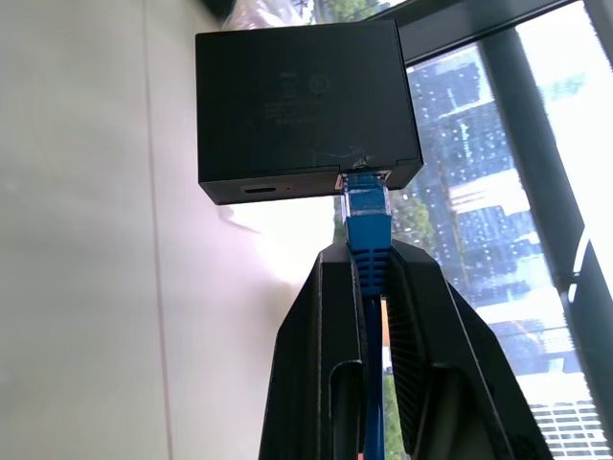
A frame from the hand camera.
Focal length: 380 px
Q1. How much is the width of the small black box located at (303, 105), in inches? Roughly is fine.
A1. 2 inches

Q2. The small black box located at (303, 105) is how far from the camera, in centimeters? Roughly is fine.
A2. 10 centimeters

